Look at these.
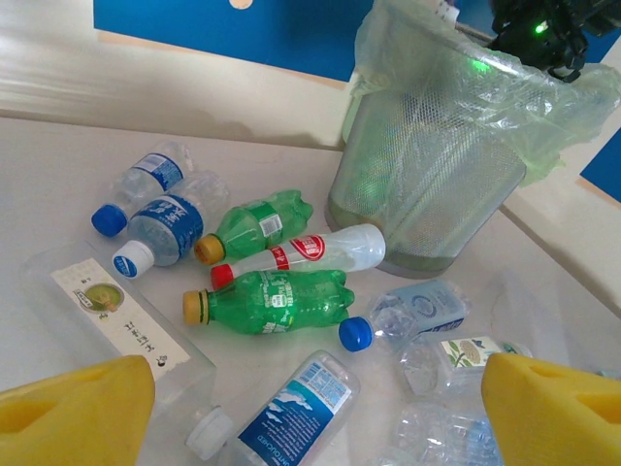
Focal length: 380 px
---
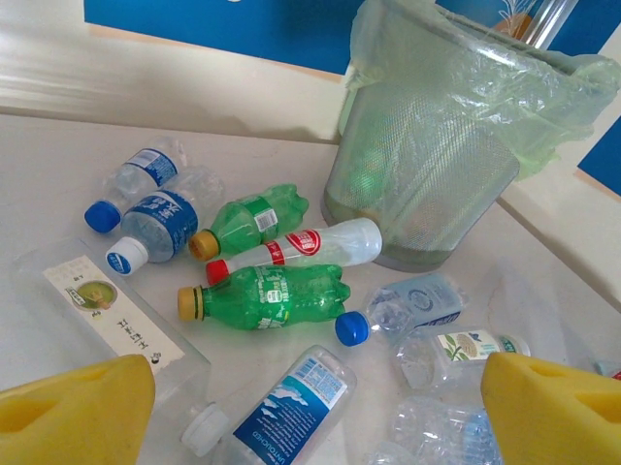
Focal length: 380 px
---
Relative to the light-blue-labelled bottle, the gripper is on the right.
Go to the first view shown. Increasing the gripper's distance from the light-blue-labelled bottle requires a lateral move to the right.
